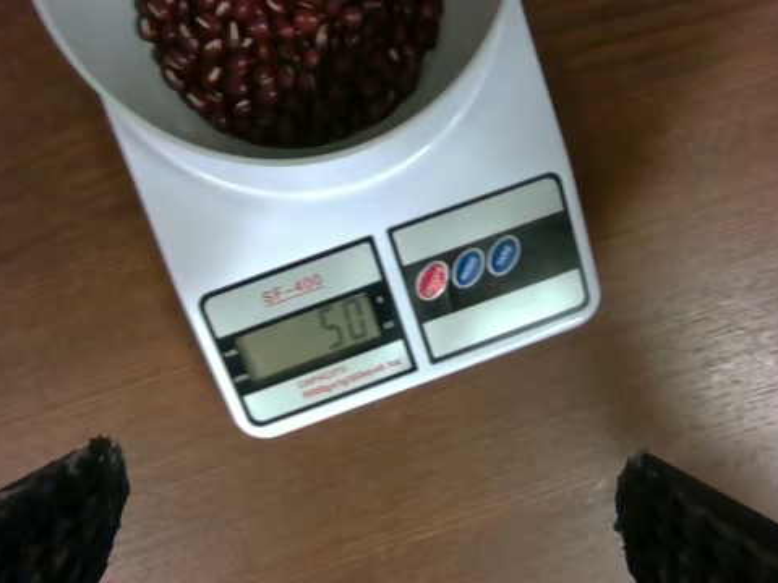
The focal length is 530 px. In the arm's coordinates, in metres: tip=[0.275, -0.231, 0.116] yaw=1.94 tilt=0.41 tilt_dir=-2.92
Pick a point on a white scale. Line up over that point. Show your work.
White scale: pixel (365, 282)
Where the gripper would land: (361, 366)
Gap right in the image ≈ 0.001 m
Gap up in the image ≈ 0.033 m
Image right, in the arm's axes = (cos(yaw), sin(yaw)) = (cos(1.94), sin(1.94)) = (-0.361, 0.933)
Image up, in the arm's axes = (-sin(yaw), cos(yaw)) = (-0.933, -0.361)
Move = gap right × image right + gap up × image up = 0.001 × (-0.361, 0.933) + 0.033 × (-0.933, -0.361) = (-0.031, -0.011) m
New position = tip + move = (0.275, -0.231) + (-0.031, -0.011) = (0.244, -0.242) m
Length of the move = √((-0.031)² + (-0.011)²) = 0.033 m
Lined up already (within 0.02 m)? 0.033 ≥ 0.02, so no
